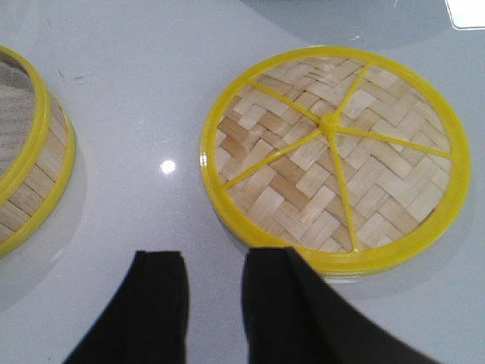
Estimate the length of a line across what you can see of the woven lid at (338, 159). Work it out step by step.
Actual span ≈ 21.9 cm
Edges: (211, 111), (461, 206)
Span in the image = √((461 - 211)² + (206 - 111)²) = 267 px
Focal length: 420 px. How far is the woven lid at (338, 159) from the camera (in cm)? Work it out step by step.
Depth = focal length · actual span / span in the image = 420 · 21.9 / 267 = 34.4 cm
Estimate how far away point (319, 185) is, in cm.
33.2
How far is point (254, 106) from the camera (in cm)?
38.4
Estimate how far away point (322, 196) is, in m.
0.329
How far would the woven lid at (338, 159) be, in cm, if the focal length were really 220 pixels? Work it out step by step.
Depth = focal length · actual span / span in the image = 220 · 21.9 / 267 = 18.0 cm
